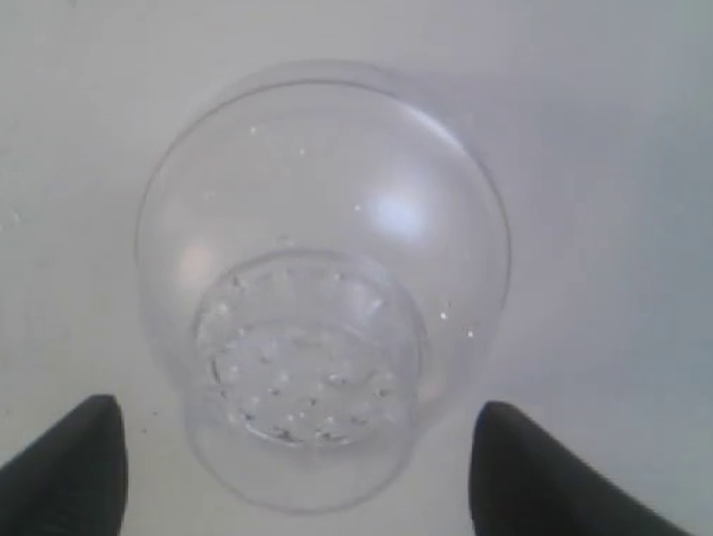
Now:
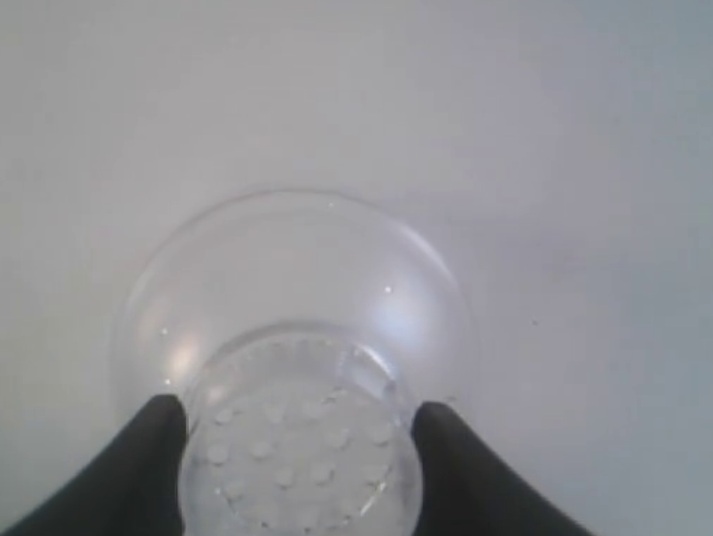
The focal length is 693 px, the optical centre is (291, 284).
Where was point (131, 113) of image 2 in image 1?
out of view
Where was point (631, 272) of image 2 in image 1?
out of view
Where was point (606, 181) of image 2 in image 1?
out of view
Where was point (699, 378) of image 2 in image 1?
out of view
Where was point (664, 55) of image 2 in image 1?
out of view
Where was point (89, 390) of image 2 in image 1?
[21, 47]
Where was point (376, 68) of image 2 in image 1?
out of view
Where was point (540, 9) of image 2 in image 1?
out of view
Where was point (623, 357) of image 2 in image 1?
out of view
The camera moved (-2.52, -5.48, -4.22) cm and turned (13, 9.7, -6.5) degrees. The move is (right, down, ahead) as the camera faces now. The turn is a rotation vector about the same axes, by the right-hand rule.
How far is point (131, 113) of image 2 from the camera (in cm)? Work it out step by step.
In image 1: out of view, so can't triangulate
Estimated depth ≈ 17.6 cm
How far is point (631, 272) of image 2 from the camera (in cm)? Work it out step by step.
In image 1: out of view, so can't triangulate
Estimated depth ≈ 19.2 cm
